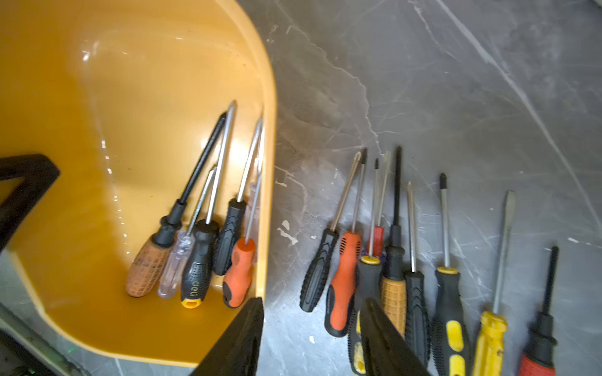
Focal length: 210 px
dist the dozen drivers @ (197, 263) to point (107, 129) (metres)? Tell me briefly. That's roughly 0.130 m.
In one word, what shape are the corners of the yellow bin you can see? Rounded
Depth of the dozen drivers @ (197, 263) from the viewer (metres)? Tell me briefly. Its depth is about 0.188 m.
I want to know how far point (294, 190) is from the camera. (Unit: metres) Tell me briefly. Roughly 0.212 m from the viewpoint.
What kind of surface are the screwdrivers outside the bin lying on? A grey, marble-patterned surface
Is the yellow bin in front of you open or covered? Open, with no lid on
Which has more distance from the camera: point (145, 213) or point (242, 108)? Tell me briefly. The farther one is point (145, 213).
